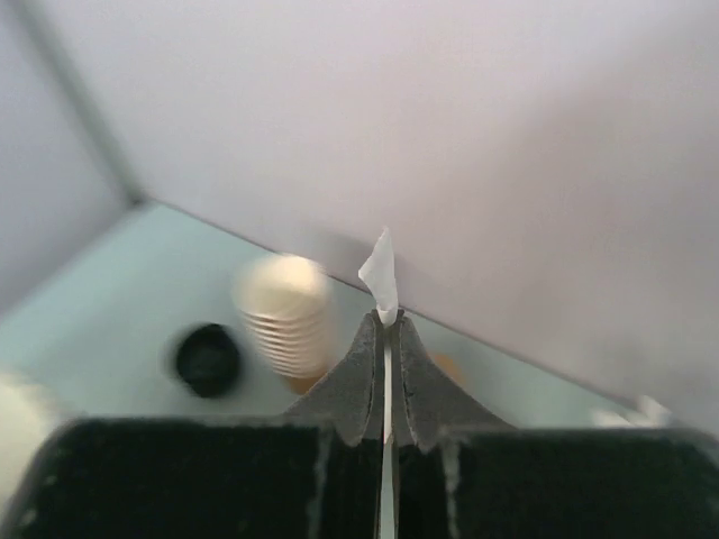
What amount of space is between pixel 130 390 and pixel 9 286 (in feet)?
1.133

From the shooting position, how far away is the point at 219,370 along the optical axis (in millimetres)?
654

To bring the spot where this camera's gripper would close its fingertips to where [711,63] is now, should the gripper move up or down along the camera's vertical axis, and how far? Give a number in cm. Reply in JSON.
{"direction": "up", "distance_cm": 15.9}

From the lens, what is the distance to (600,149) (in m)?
0.400

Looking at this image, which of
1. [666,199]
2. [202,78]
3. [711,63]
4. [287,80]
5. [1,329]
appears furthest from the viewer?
[1,329]

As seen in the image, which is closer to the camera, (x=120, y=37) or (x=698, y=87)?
(x=698, y=87)

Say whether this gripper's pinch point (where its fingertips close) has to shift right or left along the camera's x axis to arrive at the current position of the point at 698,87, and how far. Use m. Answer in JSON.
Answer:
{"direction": "right", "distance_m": 0.233}

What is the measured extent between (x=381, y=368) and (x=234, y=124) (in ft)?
2.035

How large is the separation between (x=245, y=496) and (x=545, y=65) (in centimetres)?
42.1

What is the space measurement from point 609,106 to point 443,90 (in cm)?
14.7

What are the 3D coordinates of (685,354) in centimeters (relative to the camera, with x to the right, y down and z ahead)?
(35.5, 9.2, 49.9)

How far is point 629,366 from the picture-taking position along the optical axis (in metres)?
0.559

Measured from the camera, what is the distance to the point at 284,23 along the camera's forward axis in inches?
19.48

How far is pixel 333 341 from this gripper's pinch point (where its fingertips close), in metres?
0.442

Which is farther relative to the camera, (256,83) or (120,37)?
(120,37)

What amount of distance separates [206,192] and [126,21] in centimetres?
27.4

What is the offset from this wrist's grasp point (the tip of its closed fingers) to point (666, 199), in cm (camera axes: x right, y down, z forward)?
(25.4, -7.7, 24.6)

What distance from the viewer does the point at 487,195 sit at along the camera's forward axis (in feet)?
1.650

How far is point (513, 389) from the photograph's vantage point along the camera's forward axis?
2.097 ft

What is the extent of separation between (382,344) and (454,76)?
1.237 feet

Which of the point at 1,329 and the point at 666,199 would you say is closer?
the point at 666,199

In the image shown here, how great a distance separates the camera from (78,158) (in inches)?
34.23

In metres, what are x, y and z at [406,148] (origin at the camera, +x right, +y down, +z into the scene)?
(0.051, -0.130, 0.521)

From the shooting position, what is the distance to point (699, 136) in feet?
1.141

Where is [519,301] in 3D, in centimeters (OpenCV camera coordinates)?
(19.9, 4.0, 58.7)

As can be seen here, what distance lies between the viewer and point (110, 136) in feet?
2.867

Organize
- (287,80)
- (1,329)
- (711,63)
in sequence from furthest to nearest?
(1,329) → (287,80) → (711,63)
